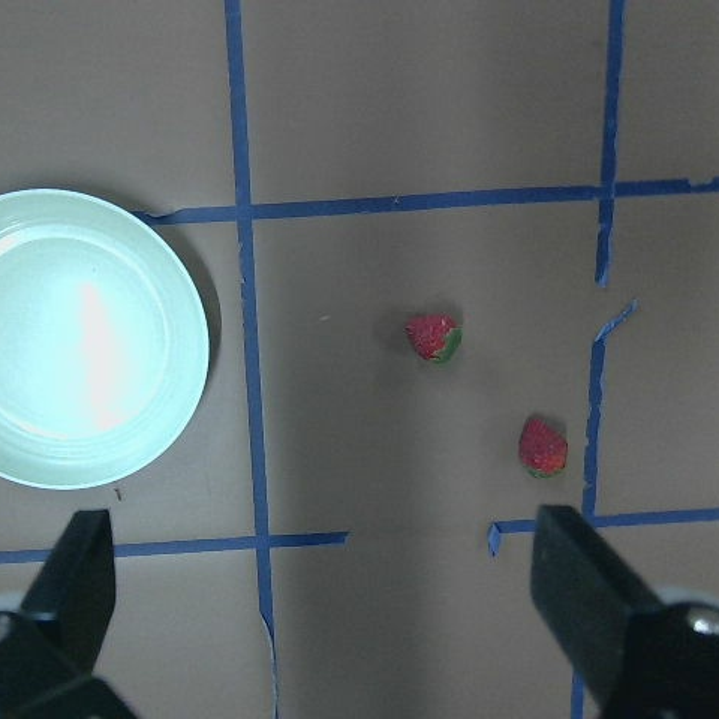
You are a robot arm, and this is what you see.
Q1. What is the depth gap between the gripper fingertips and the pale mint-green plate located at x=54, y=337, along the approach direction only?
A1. roughly 31.1 centimeters

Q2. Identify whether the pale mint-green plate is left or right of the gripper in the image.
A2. left

